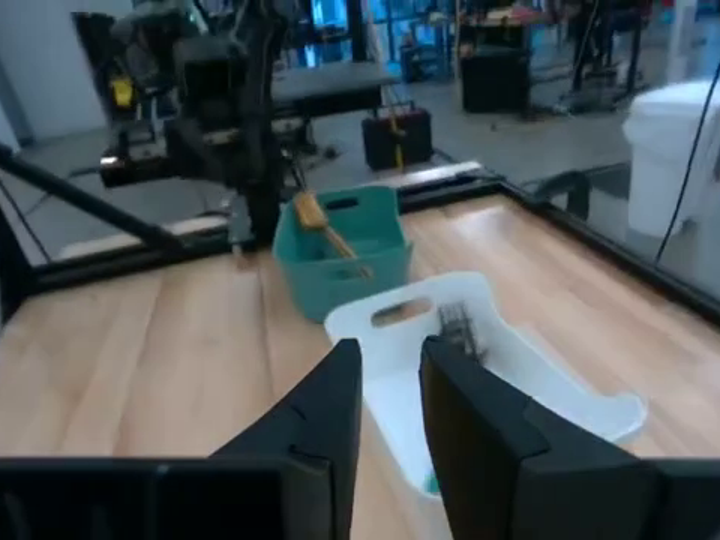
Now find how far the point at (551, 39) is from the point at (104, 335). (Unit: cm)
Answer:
521.5 centimetres
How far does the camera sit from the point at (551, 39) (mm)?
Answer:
4714 millimetres
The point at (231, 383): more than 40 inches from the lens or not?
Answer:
No
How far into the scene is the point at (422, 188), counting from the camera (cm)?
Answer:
79.5 centimetres
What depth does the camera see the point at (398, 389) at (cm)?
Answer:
41.0 centimetres
